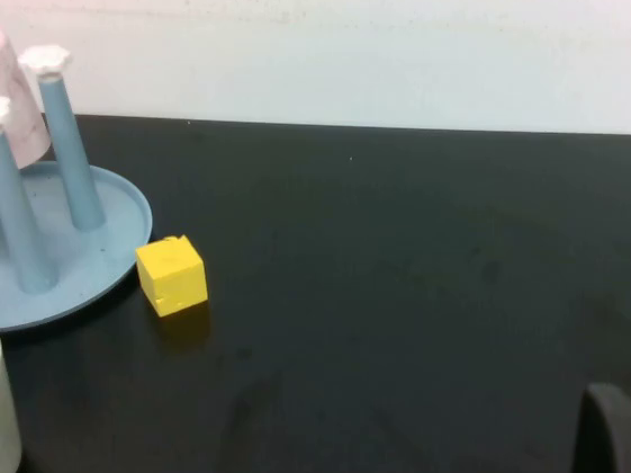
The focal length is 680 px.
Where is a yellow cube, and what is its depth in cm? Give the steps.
Location: (171, 269)
Endpoints: (160, 241), (184, 307)
Size in the image = √((184 - 160)² + (307 - 241)²) = 70 px
True size ≈ 4.0 cm
Distance = focal length × true size / size in the image = 680 × 4.0 / 70 = 38.9 cm
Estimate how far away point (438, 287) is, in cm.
41.2
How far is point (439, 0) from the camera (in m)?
0.49
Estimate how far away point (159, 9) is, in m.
0.48
